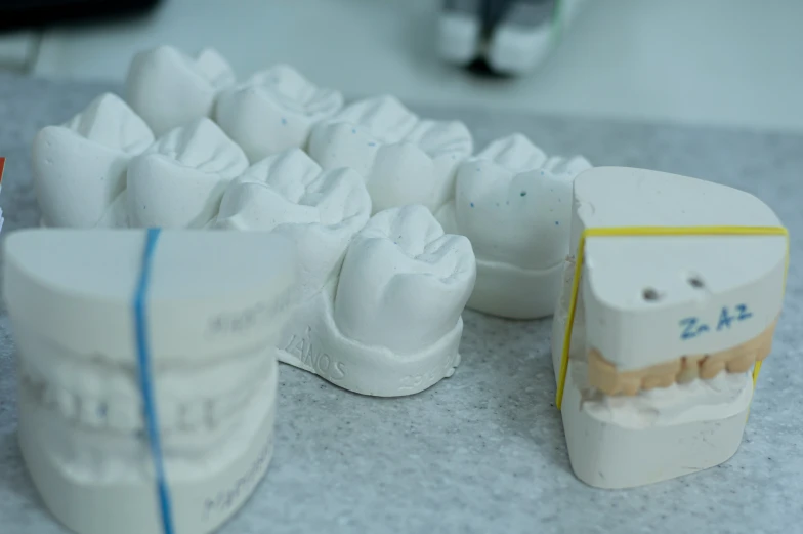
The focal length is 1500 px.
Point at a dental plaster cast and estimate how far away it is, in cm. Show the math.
Pixel: (663, 327)
Edges: (638, 484), (684, 176)
Apparent span = √((684 - 638)² + (484 - 176)²) = 311 px
Physical span ≈ 8.4 cm
Depth = focal length · physical span / apparent span = 1500 · 8.4 / 311 = 40.5 cm
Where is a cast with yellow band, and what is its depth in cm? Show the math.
Pixel: (651, 233)
Edges: (567, 319), (783, 227)
Apparent span = √((783 - 567)² + (319 - 227)²) = 235 px
Physical span ≈ 6.4 cm
Depth = focal length · physical span / apparent span = 1500 · 6.4 / 235 = 40.9 cm
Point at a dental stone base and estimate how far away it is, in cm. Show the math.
Pixel: (650, 427)
Edges: (564, 427), (745, 425)
Apparent span = √((745 - 564)² + (427 - 425)²) = 181 px
Physical span ≈ 5.0 cm
Depth = focal length · physical span / apparent span = 1500 · 5.0 / 181 = 41.4 cm
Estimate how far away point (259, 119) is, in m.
0.495
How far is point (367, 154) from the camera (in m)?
0.484
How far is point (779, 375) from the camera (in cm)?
47.0
